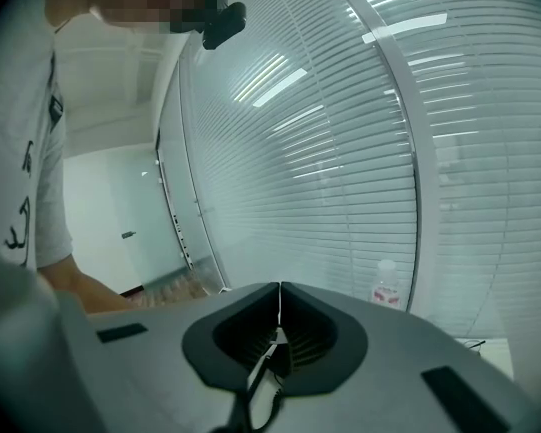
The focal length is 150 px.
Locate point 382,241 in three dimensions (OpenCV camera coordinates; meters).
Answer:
(0.238, 0.056, 0.272)

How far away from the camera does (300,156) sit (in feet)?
1.18

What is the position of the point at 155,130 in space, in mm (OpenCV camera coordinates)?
(-1760, -1267, 1819)

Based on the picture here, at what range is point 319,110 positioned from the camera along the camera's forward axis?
11.25 inches

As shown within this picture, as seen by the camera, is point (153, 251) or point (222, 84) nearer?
point (222, 84)

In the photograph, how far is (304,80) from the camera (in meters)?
0.28

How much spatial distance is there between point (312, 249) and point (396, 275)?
8.95 inches

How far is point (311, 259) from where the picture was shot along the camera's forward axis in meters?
0.43

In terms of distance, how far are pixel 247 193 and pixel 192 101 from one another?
702mm

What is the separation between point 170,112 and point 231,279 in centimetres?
146.4

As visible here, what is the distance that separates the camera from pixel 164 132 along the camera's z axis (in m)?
1.35

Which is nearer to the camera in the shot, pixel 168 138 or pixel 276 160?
pixel 276 160

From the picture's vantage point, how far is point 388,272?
0.900 feet

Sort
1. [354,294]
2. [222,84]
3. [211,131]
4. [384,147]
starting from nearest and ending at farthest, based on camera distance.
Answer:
1. [384,147]
2. [354,294]
3. [222,84]
4. [211,131]

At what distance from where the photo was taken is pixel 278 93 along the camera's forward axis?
1.122ft

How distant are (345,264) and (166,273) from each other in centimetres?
294.9

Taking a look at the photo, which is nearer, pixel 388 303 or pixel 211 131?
pixel 388 303

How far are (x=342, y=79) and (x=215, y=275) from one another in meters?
1.32

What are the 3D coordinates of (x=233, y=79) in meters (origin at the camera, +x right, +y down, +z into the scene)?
(-0.149, -0.505, 0.440)

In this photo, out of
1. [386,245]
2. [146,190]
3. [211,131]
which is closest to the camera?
[386,245]

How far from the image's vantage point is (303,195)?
0.39 metres

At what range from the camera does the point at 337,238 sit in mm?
351

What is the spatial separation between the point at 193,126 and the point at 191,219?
70.6 cm
